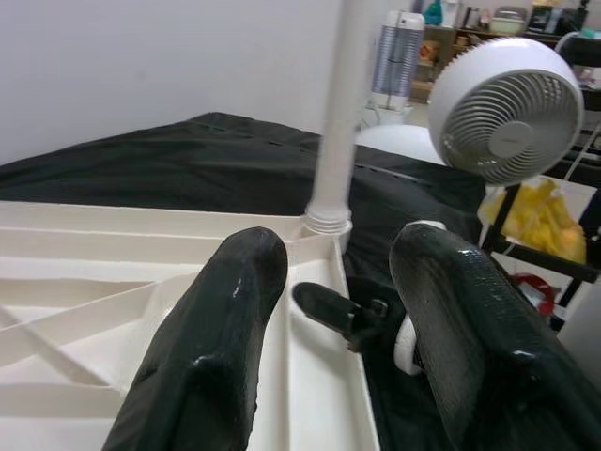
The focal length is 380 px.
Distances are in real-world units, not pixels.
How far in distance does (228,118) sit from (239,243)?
0.684 m

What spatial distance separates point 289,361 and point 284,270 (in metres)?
0.193

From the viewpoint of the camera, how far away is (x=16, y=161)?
505 millimetres

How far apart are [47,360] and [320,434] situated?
7.04 inches

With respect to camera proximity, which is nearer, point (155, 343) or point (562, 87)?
point (155, 343)

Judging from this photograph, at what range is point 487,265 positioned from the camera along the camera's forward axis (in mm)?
72

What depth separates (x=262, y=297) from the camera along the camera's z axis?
3.12 inches

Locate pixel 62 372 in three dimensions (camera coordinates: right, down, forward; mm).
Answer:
(-150, 92, 239)

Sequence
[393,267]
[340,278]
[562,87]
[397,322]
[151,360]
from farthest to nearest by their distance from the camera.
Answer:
[562,87] > [340,278] > [397,322] > [393,267] > [151,360]

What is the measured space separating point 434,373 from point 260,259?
42 mm

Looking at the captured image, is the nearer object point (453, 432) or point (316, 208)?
point (453, 432)

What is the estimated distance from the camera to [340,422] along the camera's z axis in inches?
9.80

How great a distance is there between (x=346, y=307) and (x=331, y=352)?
0.152 ft

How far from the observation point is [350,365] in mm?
286

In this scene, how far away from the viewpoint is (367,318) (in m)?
0.272

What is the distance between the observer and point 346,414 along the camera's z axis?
25.4 cm

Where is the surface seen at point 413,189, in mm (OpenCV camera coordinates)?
(160, -52, 565)

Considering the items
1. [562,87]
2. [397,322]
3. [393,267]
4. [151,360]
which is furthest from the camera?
[562,87]

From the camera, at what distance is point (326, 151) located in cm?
36.8

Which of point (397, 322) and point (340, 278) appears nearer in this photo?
point (397, 322)

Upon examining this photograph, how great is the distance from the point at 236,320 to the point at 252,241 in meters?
0.028

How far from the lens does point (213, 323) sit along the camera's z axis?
0.203ft

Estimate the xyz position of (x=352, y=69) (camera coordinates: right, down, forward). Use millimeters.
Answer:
(41, -133, 329)
